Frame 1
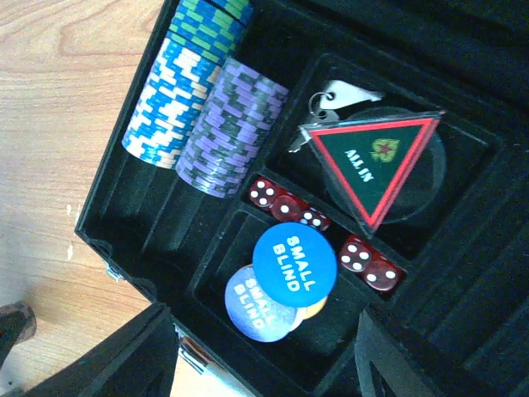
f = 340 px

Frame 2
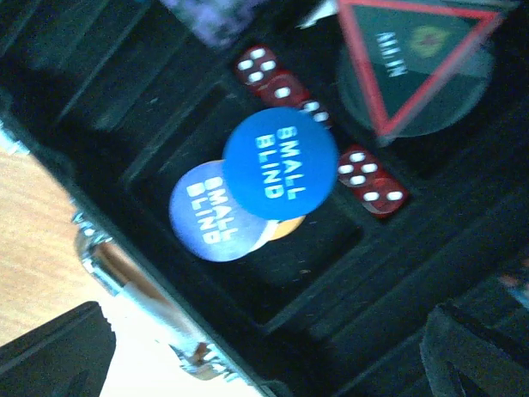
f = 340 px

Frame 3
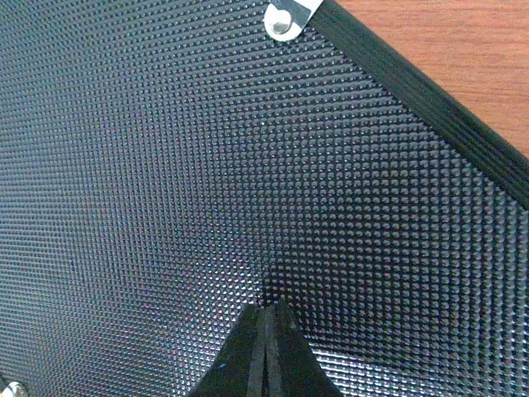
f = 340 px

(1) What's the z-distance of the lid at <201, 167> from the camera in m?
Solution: around 0.098 m
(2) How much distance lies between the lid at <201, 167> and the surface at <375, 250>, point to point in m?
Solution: around 0.053 m
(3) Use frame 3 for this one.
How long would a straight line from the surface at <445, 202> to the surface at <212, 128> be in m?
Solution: around 0.063 m
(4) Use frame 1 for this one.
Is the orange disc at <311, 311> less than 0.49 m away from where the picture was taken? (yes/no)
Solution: yes
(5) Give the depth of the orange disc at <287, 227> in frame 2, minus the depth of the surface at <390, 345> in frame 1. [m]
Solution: 0.094 m
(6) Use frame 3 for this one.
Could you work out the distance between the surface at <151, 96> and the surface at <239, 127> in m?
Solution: around 0.031 m
